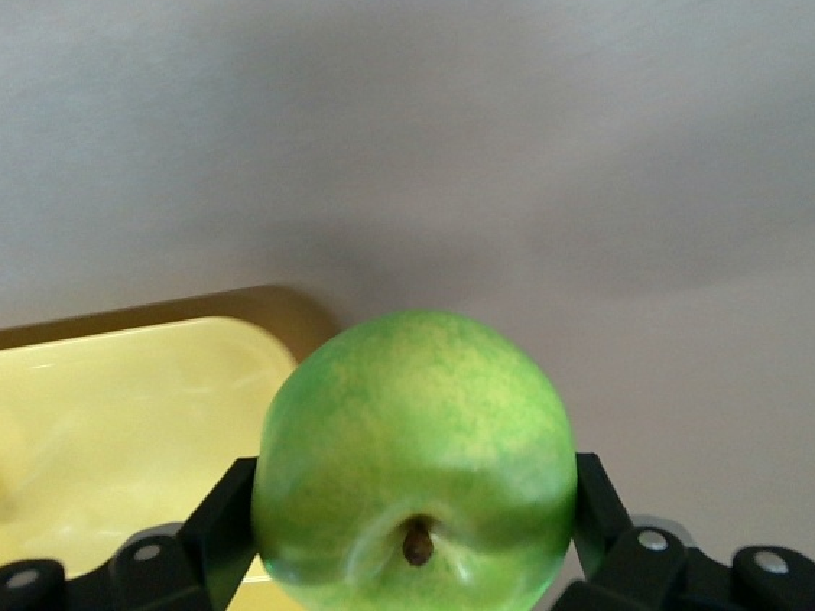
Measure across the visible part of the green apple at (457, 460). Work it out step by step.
Real size ≈ 7.2 cm
Edge pixels: (257, 460), (574, 460)
Size in the image = 574 − 257 = 317 px
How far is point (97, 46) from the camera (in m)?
0.245
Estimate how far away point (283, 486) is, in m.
0.116
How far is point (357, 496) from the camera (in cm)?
11.1
